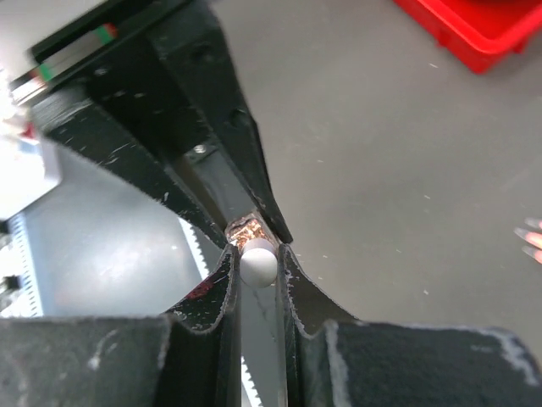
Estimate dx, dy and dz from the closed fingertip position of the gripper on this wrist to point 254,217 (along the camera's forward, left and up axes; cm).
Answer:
(1.6, 0.4, 1.5)

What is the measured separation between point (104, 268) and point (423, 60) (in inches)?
22.97

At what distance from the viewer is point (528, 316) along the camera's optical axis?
1.126 feet

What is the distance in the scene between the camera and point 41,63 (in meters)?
0.109

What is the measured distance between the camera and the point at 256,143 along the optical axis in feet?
0.486

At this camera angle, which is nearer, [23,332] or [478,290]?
[23,332]

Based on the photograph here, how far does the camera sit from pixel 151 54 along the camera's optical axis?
0.115 meters

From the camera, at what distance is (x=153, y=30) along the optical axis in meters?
0.106

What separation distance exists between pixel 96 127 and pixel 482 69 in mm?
433

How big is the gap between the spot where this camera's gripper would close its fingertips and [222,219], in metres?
0.042

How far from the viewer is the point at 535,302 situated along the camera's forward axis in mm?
343

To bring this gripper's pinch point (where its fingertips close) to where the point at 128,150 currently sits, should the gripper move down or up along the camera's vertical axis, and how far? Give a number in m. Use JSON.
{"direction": "up", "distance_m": 0.041}

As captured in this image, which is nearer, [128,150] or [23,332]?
[23,332]

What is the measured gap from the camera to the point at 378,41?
0.450 metres

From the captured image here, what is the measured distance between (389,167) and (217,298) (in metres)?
0.377

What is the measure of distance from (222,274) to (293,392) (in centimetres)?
4.9

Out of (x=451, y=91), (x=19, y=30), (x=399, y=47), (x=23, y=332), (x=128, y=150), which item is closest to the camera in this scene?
(x=23, y=332)

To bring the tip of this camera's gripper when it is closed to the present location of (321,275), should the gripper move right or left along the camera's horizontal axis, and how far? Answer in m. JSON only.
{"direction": "right", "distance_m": 0.069}

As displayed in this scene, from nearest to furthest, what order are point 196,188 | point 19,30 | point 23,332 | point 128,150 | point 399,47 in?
point 23,332
point 19,30
point 128,150
point 196,188
point 399,47

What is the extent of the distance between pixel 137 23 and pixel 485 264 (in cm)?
40.1

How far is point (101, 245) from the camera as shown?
1.896 feet

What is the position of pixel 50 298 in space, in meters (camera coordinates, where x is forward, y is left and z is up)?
(0.605, 0.407, -0.169)

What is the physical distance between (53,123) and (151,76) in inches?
1.51

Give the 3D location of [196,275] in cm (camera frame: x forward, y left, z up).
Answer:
(49.6, 11.2, -10.4)

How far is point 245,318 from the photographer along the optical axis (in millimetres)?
455

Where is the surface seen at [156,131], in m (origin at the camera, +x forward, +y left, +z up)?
(0.157, 0.054, 0.036)

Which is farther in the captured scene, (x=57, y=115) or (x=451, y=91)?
(x=451, y=91)
